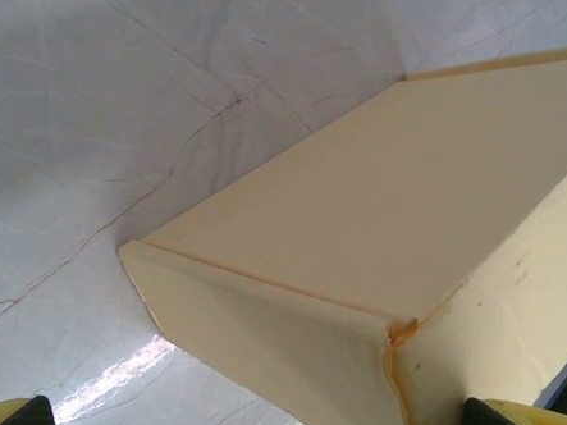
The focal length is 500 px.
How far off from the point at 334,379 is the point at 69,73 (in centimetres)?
10.9

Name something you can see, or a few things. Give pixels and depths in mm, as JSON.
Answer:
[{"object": "box", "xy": [387, 247], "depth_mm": 101}]

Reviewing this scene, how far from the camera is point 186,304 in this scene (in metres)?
0.131

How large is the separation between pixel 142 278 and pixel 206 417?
64 mm

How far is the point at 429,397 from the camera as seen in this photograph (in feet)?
0.272

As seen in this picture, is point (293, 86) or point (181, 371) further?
point (293, 86)

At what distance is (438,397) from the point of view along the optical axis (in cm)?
8.4

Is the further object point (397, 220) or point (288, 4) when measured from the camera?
point (288, 4)

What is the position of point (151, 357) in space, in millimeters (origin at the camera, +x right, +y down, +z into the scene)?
(-43, 48, 161)

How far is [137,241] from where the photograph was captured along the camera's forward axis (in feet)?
0.499

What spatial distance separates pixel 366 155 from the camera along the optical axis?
0.154 m

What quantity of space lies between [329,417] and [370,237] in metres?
0.039

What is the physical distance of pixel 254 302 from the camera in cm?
10.2

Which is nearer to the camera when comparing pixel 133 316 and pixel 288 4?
pixel 133 316

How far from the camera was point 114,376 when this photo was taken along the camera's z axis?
0.501ft

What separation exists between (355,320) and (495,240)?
0.031 metres

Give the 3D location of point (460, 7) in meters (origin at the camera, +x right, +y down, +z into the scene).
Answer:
(0.087, -0.101, 0.258)

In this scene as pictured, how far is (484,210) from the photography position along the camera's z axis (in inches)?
4.03
